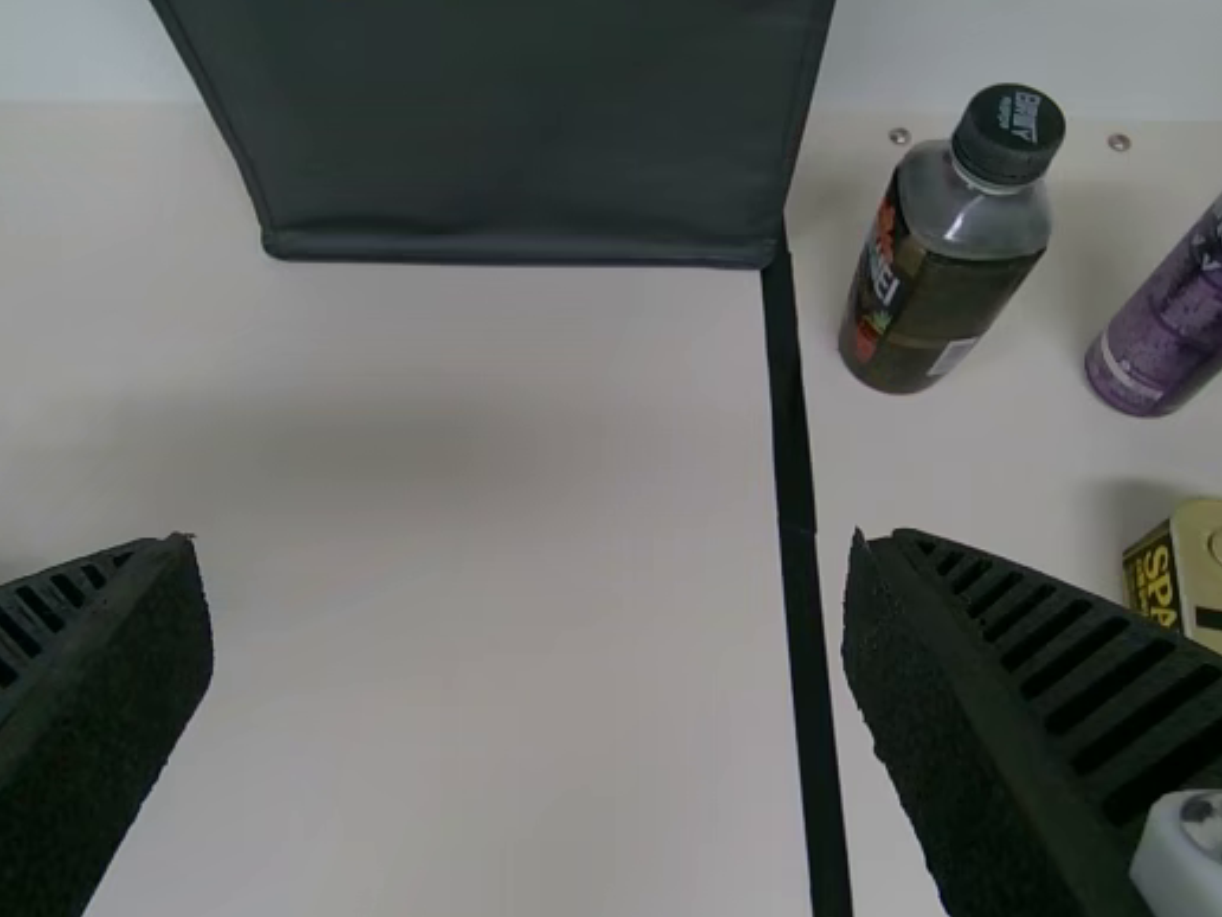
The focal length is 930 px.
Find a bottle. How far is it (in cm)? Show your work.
Position in the image: (957, 238)
Edge pixels: (879, 208), (1031, 269)
Size in the image = √((1031 − 879)² + (269 − 208)²) = 164 px
Physical size ≈ 7.2 cm
Distance from the camera = focal length × physical size / size in the image = 930 × 7.2 / 164 = 40.8 cm
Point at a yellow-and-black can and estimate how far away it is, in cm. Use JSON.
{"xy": [1216, 572], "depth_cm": 41.8}
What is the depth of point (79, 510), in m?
0.473
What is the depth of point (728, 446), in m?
0.496
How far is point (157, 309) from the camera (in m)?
0.526
